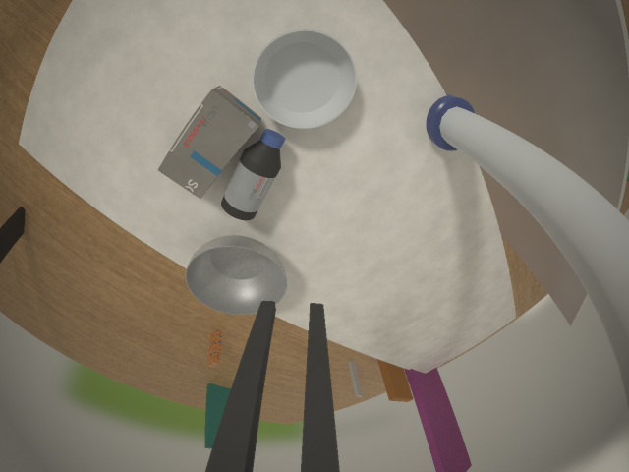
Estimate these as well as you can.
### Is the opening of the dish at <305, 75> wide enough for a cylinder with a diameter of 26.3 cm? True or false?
false

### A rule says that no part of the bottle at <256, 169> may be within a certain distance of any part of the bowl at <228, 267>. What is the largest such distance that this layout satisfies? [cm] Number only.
3.7

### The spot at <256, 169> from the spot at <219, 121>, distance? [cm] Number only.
7.6

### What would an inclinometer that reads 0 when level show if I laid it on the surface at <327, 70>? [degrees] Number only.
0

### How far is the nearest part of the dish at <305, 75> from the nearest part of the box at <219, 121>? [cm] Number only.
1.5

